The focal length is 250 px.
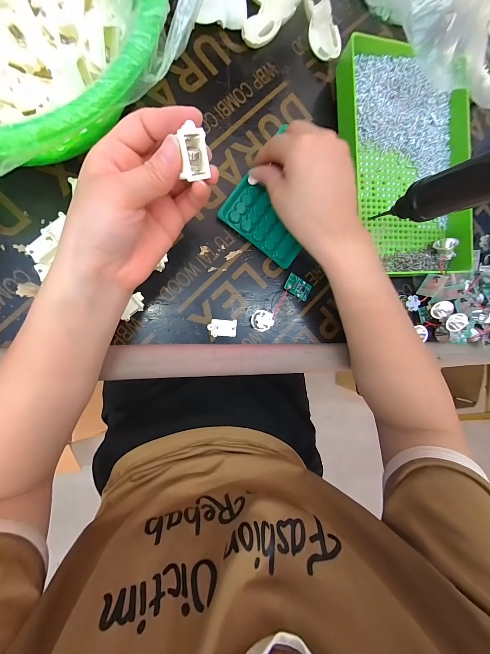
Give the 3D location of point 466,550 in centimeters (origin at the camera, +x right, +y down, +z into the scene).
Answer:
(15.7, 15.8, 17.8)

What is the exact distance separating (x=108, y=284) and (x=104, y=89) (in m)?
0.119

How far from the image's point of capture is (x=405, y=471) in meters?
0.228

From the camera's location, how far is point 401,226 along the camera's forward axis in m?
0.300

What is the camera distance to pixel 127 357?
0.239 m

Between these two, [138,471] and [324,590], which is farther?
[138,471]

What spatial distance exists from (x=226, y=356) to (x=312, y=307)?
0.118 meters

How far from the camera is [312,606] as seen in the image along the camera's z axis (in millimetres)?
170

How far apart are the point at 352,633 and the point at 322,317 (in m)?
0.245

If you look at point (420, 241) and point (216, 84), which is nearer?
point (216, 84)

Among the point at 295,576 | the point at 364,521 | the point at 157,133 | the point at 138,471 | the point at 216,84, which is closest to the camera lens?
the point at 157,133

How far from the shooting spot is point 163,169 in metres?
0.158

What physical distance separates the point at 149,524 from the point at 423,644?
0.670ft

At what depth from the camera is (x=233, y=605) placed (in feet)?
0.559

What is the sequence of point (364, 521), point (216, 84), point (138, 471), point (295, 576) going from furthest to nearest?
point (138, 471) > point (216, 84) > point (364, 521) > point (295, 576)

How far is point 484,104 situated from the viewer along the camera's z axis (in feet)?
1.033

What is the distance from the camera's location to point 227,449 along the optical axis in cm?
31.2

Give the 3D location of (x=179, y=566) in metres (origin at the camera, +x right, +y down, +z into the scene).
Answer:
(-0.049, 0.180, 0.188)

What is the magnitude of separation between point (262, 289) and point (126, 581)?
266 millimetres

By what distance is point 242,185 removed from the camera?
0.878 ft

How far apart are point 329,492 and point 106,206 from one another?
0.320m

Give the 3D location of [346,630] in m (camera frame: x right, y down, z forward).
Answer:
(0.063, 0.188, 0.156)
